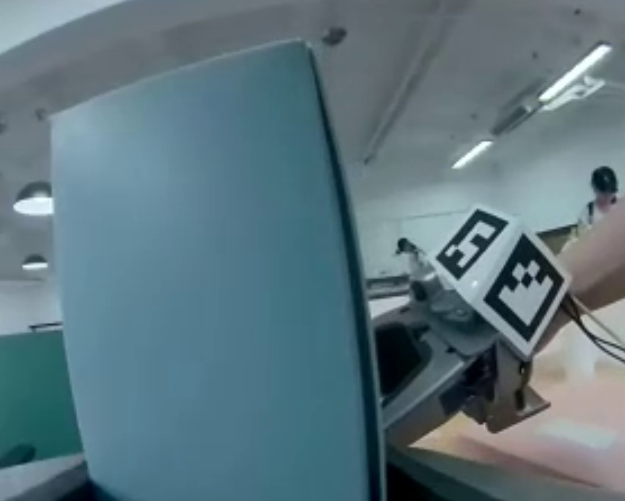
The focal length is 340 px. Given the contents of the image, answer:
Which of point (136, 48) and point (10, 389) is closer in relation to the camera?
point (10, 389)

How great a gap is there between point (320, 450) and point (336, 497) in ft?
0.04

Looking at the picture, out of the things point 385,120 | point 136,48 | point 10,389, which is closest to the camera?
point 10,389

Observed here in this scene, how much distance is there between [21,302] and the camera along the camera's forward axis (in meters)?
4.75

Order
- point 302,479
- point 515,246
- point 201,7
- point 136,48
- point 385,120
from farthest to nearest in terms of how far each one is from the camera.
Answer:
point 385,120 → point 136,48 → point 201,7 → point 515,246 → point 302,479

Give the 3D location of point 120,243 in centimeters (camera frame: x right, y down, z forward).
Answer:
(-4.2, -0.2, 6.7)

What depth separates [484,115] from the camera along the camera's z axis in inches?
202.81

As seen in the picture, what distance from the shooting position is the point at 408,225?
6186 millimetres

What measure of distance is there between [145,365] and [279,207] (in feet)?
0.15

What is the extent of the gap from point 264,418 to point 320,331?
2.2 cm

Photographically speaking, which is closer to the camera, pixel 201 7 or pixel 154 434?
pixel 154 434

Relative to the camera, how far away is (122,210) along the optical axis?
68mm

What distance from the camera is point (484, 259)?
0.742ft

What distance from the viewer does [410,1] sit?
2.86 m

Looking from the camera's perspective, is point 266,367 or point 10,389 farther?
point 10,389

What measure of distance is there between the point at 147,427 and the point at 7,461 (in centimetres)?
103.1

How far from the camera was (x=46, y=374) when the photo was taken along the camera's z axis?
0.78 m

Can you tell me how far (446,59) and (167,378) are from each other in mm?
4638

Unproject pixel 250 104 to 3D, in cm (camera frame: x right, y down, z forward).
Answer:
(-1.3, -3.2, 7.1)

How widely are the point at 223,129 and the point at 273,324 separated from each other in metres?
0.04

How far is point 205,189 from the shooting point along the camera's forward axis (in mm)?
68

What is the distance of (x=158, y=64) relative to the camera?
2979mm

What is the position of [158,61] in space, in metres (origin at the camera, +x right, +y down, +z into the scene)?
(-1.446, -1.925, 2.938)
